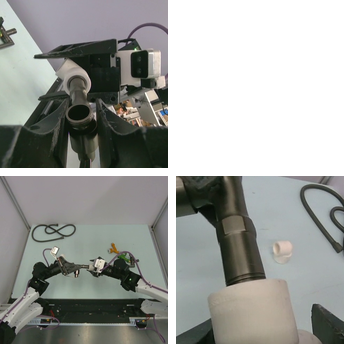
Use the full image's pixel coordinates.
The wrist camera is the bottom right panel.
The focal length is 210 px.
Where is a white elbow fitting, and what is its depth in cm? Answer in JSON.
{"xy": [267, 342], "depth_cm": 8.6}
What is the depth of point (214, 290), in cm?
40.0
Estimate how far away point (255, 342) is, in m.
0.086
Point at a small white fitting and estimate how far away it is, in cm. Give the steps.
Location: (282, 252)
Edge pixels: (272, 252), (292, 252)
Apparent span = 292 − 272 = 20 px
Actual span ≈ 4.4 cm
Distance = focal length × actual span / apparent span = 210 × 4.4 / 20 = 46.2 cm
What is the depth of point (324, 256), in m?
0.583
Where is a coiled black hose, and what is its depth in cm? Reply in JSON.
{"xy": [343, 230], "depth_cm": 67.3}
